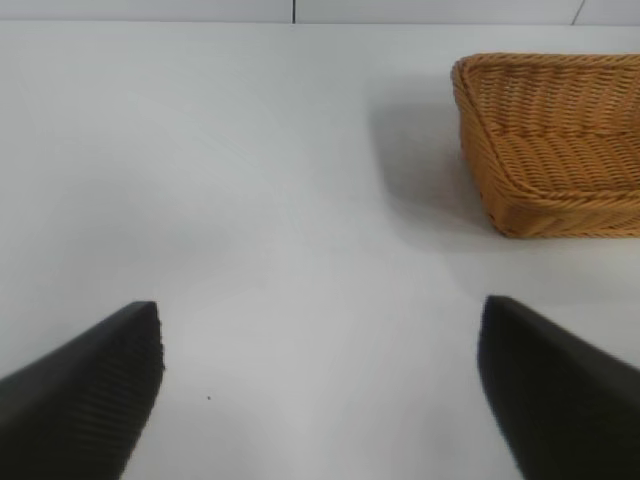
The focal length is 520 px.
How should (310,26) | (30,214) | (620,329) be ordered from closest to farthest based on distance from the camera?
(620,329)
(30,214)
(310,26)

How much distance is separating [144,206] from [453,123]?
1.081 feet

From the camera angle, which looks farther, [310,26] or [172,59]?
[310,26]

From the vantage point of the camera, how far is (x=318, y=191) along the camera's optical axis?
0.480 metres

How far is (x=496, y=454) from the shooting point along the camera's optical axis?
33.1 centimetres

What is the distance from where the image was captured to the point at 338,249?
43.5 centimetres

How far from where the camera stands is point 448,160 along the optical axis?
521 mm

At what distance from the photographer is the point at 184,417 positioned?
1.100ft

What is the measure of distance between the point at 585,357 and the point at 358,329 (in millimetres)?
300

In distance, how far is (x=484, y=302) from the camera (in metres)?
0.407

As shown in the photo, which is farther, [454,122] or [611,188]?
[454,122]

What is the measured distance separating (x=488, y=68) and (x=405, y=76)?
0.131 m

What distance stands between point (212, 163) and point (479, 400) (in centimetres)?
31.3

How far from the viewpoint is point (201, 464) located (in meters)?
0.318

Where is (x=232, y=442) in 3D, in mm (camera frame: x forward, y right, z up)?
(327, -59, -136)

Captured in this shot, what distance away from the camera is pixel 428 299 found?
1.330 ft

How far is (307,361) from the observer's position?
36.5 cm

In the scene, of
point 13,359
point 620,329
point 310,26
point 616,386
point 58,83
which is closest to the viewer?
point 616,386

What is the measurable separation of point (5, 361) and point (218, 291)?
14.8cm

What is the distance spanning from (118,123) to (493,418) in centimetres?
43.7

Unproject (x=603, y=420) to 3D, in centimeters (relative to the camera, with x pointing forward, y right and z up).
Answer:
(7.6, 4.0, -2.8)

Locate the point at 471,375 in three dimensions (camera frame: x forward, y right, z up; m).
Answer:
(0.365, 0.102, -0.105)

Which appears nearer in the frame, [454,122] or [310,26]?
[454,122]
